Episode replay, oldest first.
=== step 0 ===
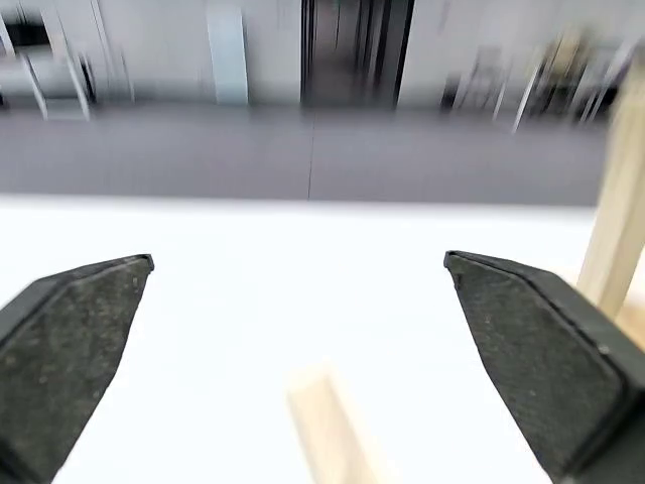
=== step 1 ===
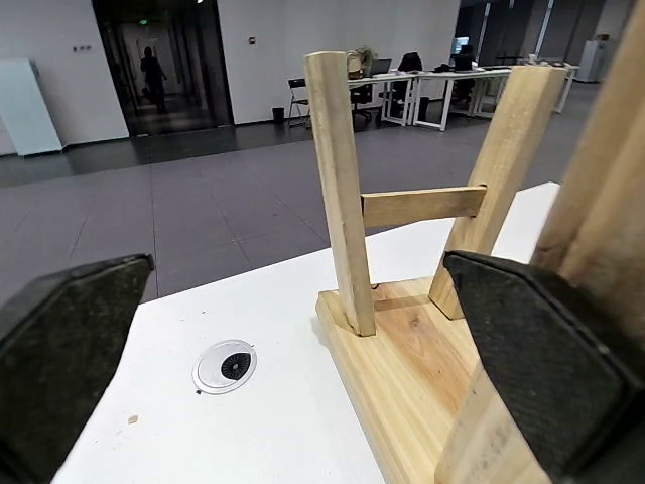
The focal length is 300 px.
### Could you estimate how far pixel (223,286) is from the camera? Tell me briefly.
The camera is separated from pixel (223,286) by 40.4 cm.

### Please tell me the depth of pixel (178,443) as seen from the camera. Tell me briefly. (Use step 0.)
Pixel (178,443) sits 18.2 cm from the camera.

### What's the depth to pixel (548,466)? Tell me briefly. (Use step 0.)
The scene depth at pixel (548,466) is 6.1 cm.

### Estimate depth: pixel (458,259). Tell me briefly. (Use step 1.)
By my estimate, pixel (458,259) is 8.7 cm from the camera.

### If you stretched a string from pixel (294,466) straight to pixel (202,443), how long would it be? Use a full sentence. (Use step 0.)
Taking depth into account, pixel (294,466) and pixel (202,443) are 5.7 cm apart.

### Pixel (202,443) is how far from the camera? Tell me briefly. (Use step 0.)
Pixel (202,443) is at a depth of 18.3 cm.

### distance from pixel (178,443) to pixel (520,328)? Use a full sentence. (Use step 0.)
The actual distance between pixel (178,443) and pixel (520,328) is close to 19.7 cm.

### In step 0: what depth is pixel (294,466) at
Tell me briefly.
The depth of pixel (294,466) is 17.5 cm.

